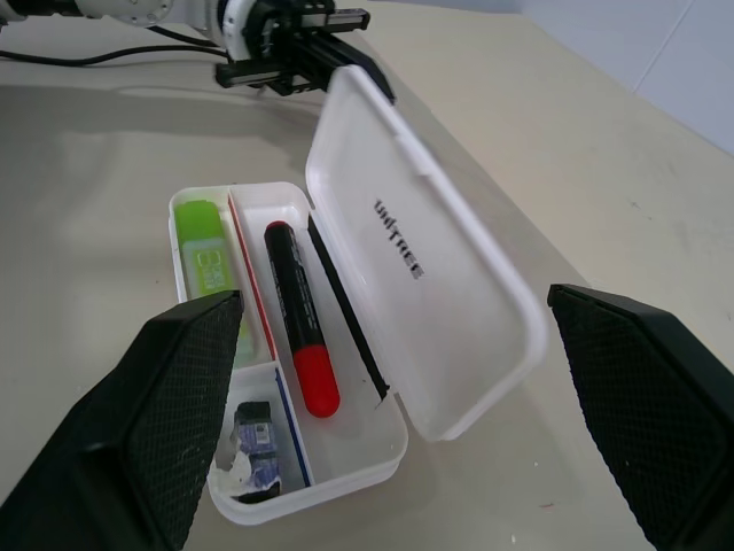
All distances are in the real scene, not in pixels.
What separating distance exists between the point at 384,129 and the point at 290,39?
112 millimetres

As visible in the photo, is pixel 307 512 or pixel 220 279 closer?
pixel 307 512

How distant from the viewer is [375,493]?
7.84 inches

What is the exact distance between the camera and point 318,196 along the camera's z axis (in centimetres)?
29.7

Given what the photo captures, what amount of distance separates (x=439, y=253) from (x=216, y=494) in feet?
0.44

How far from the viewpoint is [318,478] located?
0.20 metres

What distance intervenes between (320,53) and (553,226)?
237mm

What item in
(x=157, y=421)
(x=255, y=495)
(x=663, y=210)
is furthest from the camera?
(x=663, y=210)

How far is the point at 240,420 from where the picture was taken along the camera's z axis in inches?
7.65

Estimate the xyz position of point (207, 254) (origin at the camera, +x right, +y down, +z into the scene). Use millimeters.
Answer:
(-86, -12, 253)

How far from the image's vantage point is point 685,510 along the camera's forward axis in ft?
0.20

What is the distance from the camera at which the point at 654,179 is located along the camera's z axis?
1.592 ft

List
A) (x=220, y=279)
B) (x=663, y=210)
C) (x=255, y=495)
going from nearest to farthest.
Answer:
(x=255, y=495) → (x=220, y=279) → (x=663, y=210)

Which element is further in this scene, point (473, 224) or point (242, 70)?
point (242, 70)

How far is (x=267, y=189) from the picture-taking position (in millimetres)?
309

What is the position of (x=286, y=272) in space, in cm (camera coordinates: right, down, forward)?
(-4.2, -0.1, 25.7)

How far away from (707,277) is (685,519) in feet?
1.34

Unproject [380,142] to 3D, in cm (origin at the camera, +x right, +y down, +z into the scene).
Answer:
(1.0, -7.0, 24.0)

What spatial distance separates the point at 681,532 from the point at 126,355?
8.4 centimetres

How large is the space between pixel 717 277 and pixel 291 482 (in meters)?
0.40

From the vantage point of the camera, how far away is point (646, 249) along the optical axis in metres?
0.39

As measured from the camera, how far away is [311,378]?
0.22 meters

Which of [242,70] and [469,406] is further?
[242,70]
